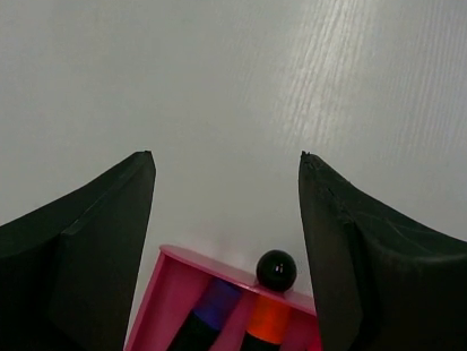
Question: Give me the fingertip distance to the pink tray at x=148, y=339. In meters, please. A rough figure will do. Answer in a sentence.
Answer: Distance is 0.26 metres.

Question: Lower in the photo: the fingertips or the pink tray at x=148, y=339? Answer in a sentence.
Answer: In the photo, the pink tray at x=148, y=339 appears lower than the fingertips.

